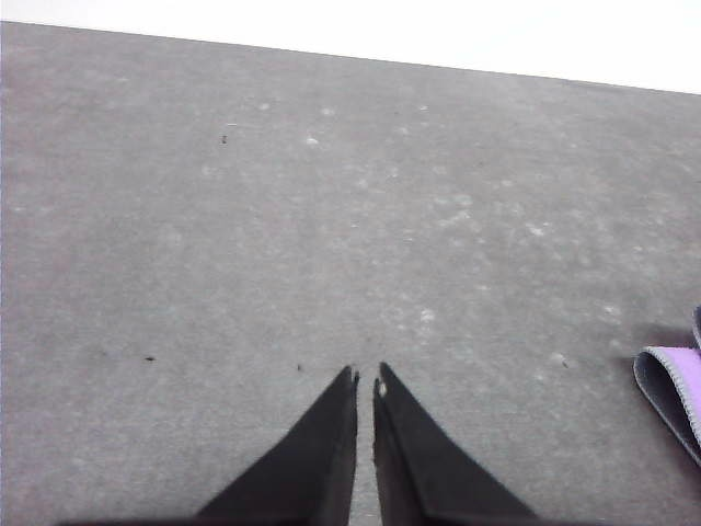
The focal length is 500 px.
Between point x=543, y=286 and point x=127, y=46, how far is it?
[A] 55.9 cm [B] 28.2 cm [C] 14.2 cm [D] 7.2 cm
[A] 55.9 cm
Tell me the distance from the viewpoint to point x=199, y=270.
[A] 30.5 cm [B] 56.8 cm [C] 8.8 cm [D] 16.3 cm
[A] 30.5 cm
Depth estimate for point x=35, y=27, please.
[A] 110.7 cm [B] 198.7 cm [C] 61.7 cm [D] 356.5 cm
[C] 61.7 cm
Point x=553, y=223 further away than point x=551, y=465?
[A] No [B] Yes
[B] Yes
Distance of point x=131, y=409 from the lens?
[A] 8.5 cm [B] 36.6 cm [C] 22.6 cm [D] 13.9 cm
[C] 22.6 cm
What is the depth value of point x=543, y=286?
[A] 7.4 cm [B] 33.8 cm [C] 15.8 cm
[B] 33.8 cm
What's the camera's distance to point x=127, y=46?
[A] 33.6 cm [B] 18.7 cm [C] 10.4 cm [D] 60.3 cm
[D] 60.3 cm
